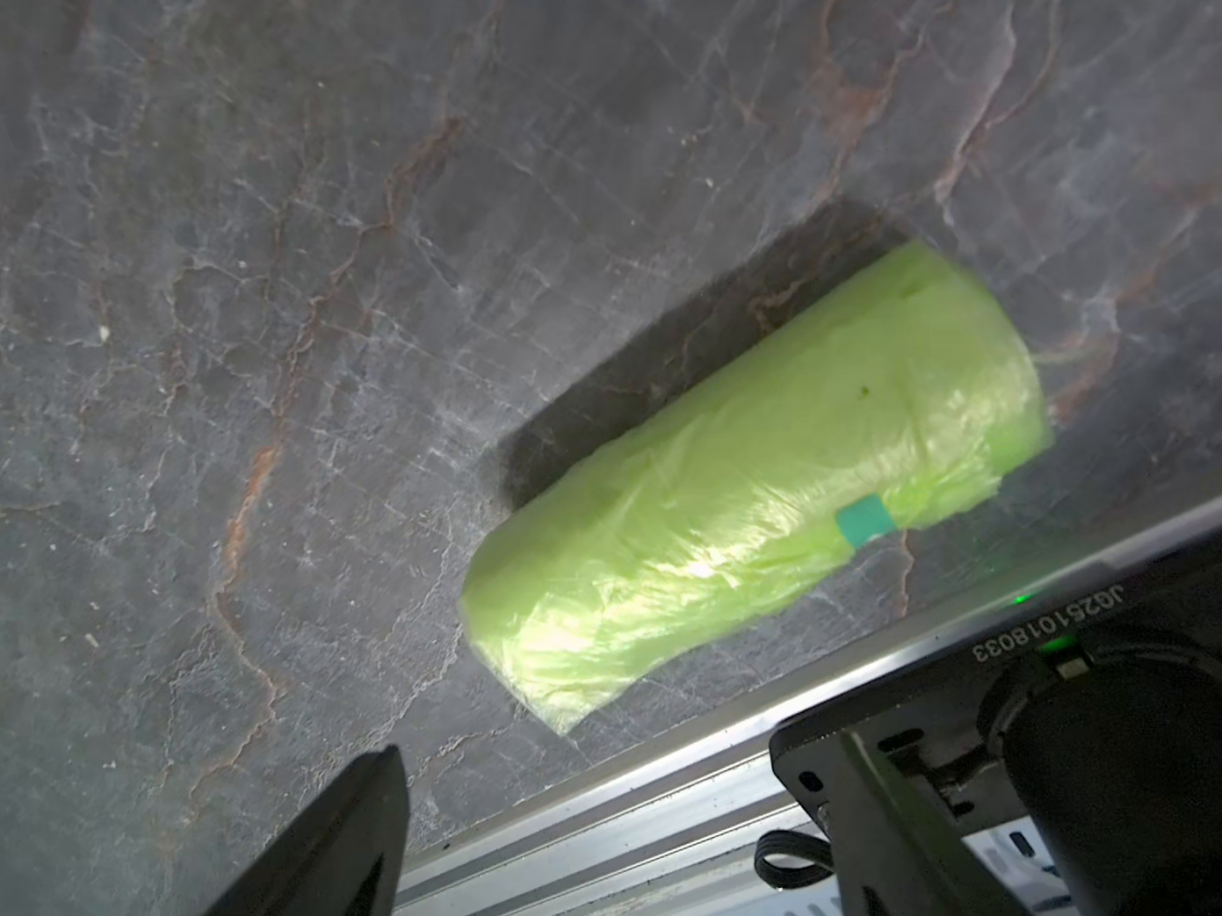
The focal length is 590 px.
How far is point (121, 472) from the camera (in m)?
0.20
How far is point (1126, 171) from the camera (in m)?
0.14
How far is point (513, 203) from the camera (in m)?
0.15
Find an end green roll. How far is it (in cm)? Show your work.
Location: (871, 420)
Edges: (493, 671), (1011, 326)
Span in the image = √((1011 − 493)² + (671 − 326)²) = 622 px
True span ≈ 13.9 cm
Distance = focal length × true span ÷ span in the image = 590 × 13.9 ÷ 622 = 13.2 cm
